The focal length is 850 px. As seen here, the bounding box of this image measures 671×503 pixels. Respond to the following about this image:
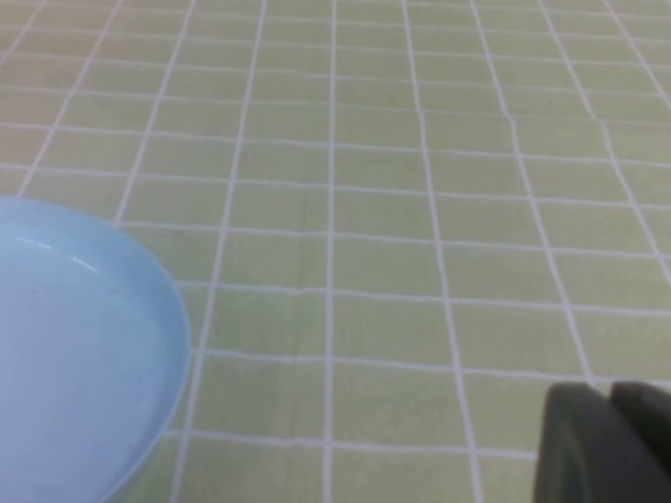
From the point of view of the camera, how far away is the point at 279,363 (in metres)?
0.335

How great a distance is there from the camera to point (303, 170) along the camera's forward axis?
0.454m

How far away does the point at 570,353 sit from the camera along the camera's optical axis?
1.160ft

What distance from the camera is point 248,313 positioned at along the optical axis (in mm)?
358

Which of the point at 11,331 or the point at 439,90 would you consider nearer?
the point at 11,331

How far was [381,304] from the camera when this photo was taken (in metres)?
0.369

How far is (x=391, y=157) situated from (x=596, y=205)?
4.28 inches

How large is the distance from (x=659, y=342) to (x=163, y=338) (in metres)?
0.205

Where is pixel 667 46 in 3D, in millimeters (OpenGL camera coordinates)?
(230, 142, -617)

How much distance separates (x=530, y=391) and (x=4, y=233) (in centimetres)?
23.3

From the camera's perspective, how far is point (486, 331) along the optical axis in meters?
0.361

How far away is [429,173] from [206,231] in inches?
5.10

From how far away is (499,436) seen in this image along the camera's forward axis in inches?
12.36

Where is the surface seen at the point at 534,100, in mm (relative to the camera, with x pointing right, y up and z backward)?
(122, 93, -537)

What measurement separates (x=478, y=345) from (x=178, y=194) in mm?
170

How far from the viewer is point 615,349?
357 millimetres

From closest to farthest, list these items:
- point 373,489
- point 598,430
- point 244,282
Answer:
point 598,430 → point 373,489 → point 244,282

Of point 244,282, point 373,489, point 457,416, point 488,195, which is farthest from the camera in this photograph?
point 488,195

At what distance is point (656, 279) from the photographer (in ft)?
1.307

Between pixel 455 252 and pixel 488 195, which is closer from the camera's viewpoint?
pixel 455 252

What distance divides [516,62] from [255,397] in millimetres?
352

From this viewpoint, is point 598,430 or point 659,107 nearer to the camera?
point 598,430

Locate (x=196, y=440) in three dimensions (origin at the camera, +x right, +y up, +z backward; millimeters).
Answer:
(-50, -68, -300)
